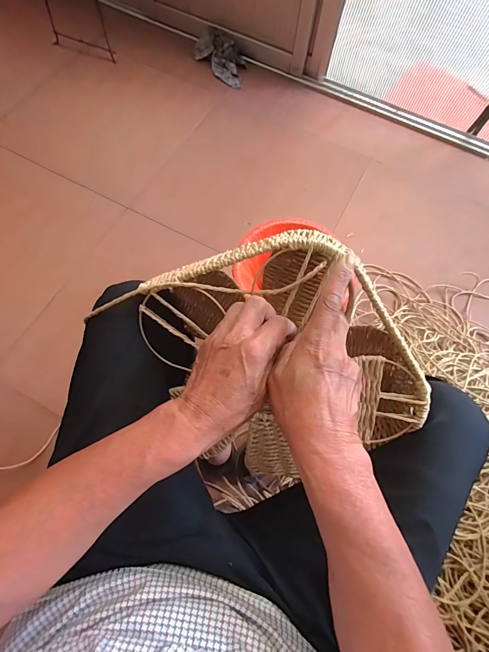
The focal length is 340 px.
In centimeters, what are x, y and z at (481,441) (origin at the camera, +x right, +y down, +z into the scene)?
(27.5, 13.5, 40.0)

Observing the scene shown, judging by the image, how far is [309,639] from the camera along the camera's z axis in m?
0.346

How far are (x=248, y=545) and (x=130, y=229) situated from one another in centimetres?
91.2

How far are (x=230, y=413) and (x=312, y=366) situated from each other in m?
0.086

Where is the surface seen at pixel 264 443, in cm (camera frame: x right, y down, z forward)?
(2.6, 15.7, 46.0)

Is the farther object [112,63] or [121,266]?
[112,63]

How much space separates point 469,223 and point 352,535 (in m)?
1.098

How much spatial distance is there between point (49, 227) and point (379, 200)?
1.015m

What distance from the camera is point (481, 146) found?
117.9 centimetres

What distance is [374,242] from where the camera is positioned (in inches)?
41.25

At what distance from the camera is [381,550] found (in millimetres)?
272

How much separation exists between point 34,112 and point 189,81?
562mm

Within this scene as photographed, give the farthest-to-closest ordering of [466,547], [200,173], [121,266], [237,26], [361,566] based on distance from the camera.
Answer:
[237,26], [200,173], [121,266], [466,547], [361,566]

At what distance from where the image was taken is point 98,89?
1266mm

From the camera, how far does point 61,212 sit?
1039 mm

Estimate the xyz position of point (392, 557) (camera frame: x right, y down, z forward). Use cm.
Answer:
(11.7, 18.4, 27.4)

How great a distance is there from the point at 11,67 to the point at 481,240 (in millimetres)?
1770

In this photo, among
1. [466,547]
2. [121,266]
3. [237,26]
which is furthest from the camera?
[237,26]

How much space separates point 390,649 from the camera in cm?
25.5

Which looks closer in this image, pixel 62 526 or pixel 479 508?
pixel 62 526

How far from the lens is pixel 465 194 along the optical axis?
110.0 centimetres

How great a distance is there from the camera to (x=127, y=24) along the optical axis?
1.387 metres

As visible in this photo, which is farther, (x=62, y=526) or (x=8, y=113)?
(x=8, y=113)
